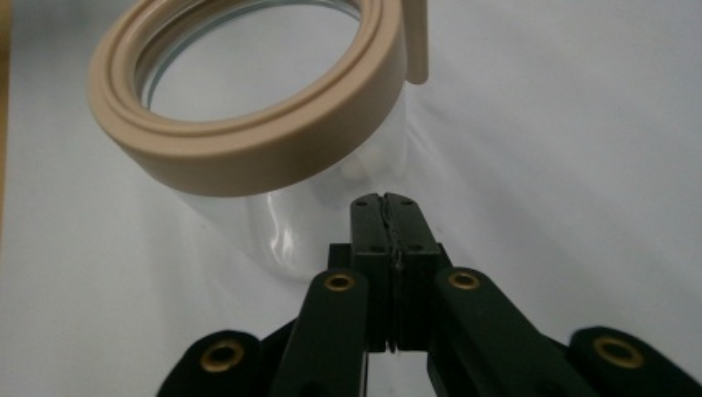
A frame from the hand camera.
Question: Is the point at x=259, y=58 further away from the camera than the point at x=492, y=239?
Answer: Yes

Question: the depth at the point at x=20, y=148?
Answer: Somewhere near 21.5 cm.

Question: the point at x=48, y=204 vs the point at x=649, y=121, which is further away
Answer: The point at x=48, y=204 is further away.

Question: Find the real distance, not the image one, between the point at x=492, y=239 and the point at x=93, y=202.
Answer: Around 19.7 cm.

